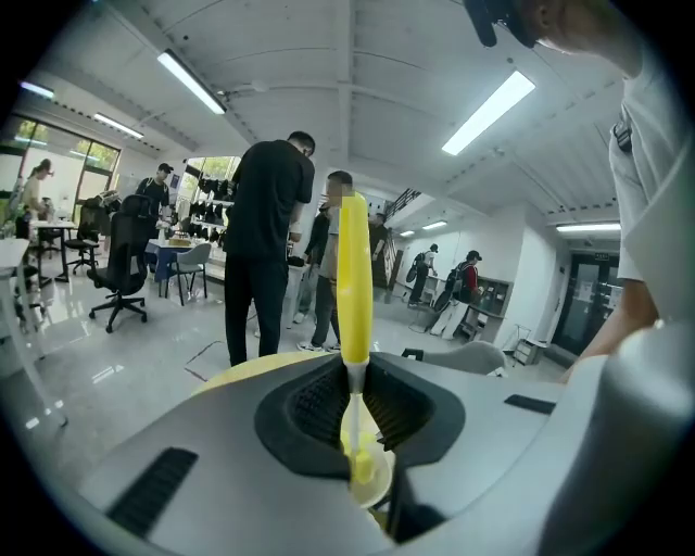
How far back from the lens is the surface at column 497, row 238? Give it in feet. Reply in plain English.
Estimated at 8.7 feet.
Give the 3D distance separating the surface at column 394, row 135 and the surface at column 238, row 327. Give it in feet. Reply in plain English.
My estimate is 9.3 feet.
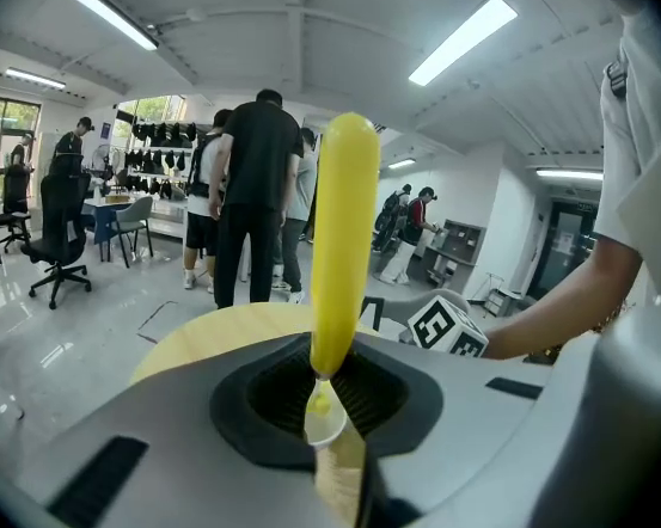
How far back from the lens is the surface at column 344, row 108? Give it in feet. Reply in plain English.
Estimated at 7.5 feet.
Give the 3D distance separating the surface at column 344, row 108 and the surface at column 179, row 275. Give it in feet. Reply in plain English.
My estimate is 10.8 feet.
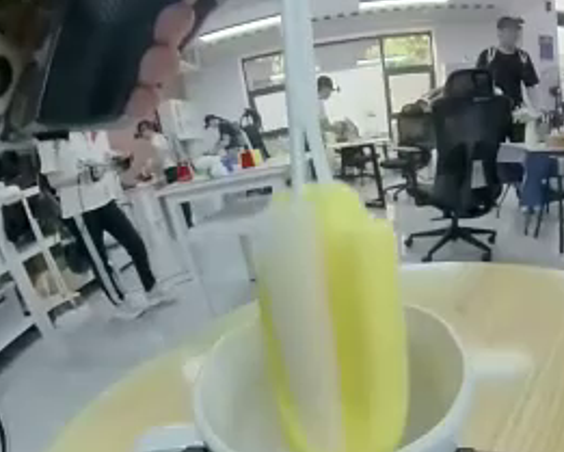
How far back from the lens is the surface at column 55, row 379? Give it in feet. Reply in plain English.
Estimated at 5.2 feet.
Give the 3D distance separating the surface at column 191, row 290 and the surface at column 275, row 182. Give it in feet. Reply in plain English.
My estimate is 4.4 feet.
